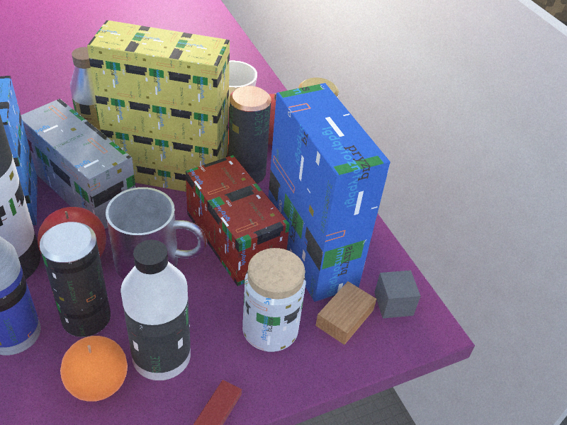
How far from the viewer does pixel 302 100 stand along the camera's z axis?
0.702 m

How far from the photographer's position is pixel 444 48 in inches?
44.86

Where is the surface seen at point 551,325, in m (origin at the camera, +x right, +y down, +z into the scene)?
(0.438, 0.185, 1.058)

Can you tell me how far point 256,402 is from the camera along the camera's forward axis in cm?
66.9

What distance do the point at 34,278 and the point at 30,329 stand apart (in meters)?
0.093

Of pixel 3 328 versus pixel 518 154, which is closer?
pixel 3 328

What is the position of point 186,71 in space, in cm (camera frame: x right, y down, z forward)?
(-11.2, -16.2, 74.2)

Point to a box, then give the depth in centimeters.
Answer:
(233, 214), 74.8 centimeters

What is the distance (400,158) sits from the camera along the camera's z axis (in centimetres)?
136.8

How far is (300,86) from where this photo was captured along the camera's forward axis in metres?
0.842

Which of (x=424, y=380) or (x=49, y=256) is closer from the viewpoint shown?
(x=49, y=256)

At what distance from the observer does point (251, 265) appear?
0.654 meters

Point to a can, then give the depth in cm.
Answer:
[249,129], 82.2 cm

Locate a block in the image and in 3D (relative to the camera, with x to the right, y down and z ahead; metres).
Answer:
[397, 294], at (0.129, 0.093, 0.734)

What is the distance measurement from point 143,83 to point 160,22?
470 millimetres

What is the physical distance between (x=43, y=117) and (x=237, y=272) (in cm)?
32.4

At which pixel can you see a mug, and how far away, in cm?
(143, 218), 78.7 cm

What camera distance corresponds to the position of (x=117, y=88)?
0.776 meters

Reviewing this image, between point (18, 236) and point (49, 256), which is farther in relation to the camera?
point (18, 236)

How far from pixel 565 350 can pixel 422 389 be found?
54.0 cm

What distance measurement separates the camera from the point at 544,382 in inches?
43.68
